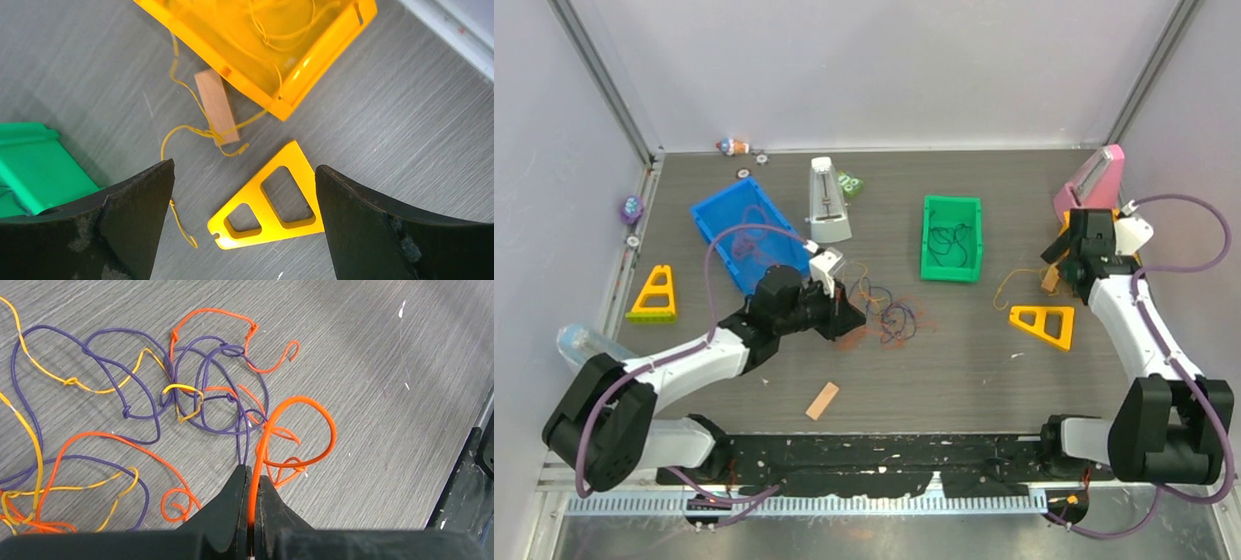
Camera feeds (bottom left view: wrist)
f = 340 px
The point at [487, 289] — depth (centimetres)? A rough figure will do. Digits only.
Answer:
46
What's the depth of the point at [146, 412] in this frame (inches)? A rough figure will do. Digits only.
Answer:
9
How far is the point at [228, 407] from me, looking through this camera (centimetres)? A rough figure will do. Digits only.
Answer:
26
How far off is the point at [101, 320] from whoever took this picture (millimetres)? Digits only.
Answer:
238
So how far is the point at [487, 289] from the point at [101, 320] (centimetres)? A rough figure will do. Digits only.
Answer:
49
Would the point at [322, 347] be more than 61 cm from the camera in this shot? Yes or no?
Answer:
No.
